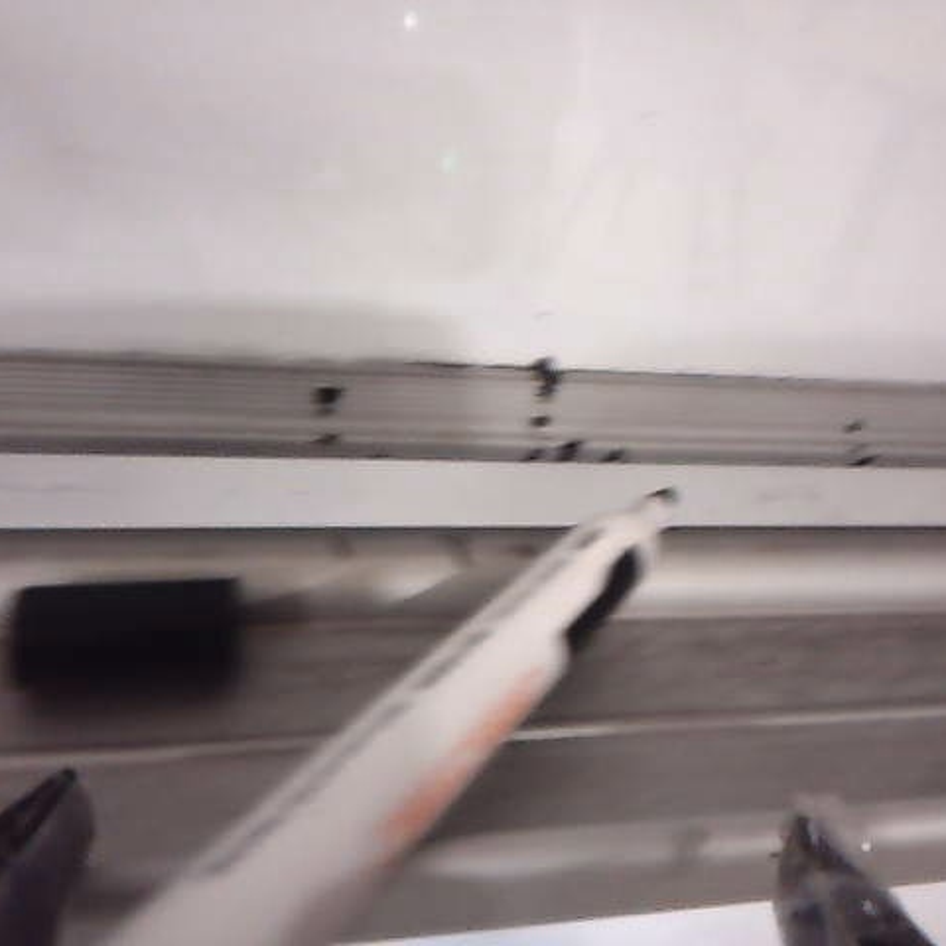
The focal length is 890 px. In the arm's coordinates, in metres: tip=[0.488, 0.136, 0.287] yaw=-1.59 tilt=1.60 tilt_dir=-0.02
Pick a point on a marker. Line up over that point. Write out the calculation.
Marker: pixel (505, 661)
Where the gripper would land: (430, 941)
Gap right in the picture ~ 0.007 m
Gap up in the picture ~ 0.026 m
Picture right, in the arm's axes = (cos(yaw), sin(yaw)) = (cos(-1.59), sin(-1.59)) = (-0.019, -1.000)
Picture up, in the arm's axes = (-sin(yaw), cos(yaw)) = (1.000, -0.019)
Move = gap right * picture right + gap up * picture up = 0.007 * (-0.019, -1.000) + 0.026 * (1.000, -0.019) = (0.026, -0.007) m
New position = tip + move = (0.488, 0.136) + (0.026, -0.007) = (0.514, 0.129) m
Distance to move = sqrt(0.026**2 + (-0.007)**2) = 0.027 m
Lined up before moving (within 0.02 m)? 0.027 >= 0.02, so no
